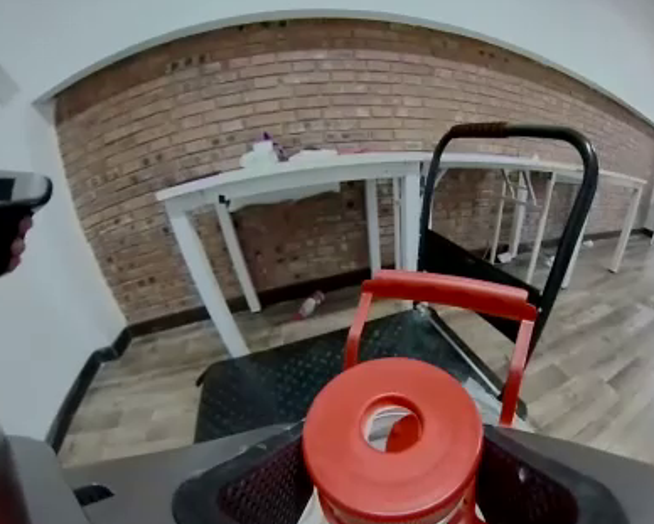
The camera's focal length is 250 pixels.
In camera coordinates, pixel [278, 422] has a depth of 24.2 inches.
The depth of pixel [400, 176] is 31.3 inches.
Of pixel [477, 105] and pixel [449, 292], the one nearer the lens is pixel [449, 292].
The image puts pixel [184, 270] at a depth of 54.7 inches.
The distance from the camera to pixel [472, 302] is 4.1 inches.
